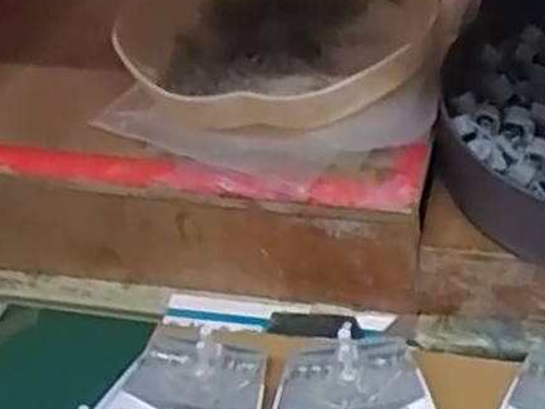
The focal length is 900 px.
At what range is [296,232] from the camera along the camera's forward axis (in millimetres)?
507

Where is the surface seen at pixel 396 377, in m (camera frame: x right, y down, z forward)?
(0.068, 0.094, 0.484)

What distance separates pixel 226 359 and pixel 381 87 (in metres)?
0.174

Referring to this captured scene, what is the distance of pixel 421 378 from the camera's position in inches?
18.80

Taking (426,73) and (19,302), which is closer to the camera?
(426,73)

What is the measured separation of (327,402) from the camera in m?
0.482

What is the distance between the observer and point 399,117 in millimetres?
496

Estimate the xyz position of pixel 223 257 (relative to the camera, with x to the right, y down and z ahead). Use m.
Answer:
(-0.028, 0.031, 0.539)

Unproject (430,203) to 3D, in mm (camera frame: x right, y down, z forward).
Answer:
(92, 0, 516)

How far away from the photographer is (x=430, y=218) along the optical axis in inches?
20.07

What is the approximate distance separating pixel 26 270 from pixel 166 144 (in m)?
0.139

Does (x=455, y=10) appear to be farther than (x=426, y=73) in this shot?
Yes

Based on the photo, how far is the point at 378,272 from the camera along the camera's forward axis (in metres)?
0.515

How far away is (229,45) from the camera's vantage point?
0.542 m

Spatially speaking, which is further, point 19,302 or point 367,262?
point 19,302

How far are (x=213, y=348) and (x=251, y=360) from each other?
0.87 inches

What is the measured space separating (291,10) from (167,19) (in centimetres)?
8.2

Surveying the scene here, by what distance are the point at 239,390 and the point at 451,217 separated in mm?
153

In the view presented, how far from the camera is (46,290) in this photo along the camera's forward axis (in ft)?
1.940

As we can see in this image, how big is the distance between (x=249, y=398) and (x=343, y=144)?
0.149 metres

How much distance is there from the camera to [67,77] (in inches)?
24.16
